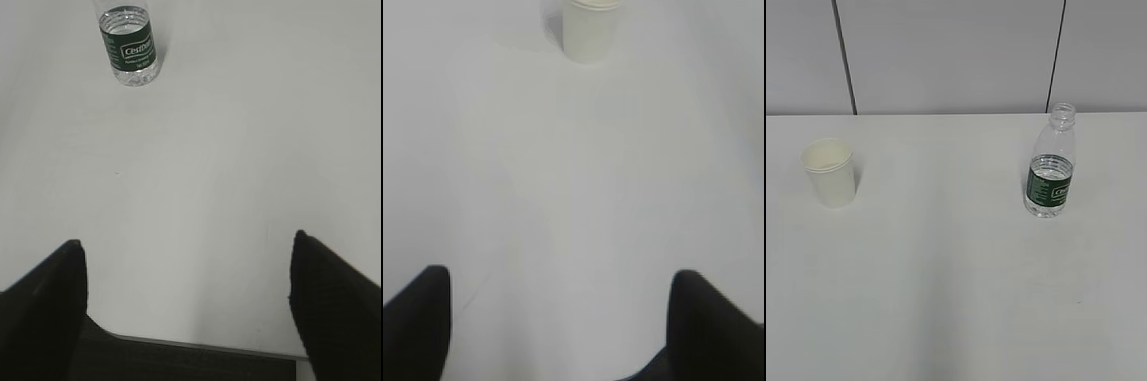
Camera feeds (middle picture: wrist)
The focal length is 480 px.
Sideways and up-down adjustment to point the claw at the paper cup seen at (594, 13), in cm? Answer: right by 3.3 centimetres, up by 4.1 centimetres
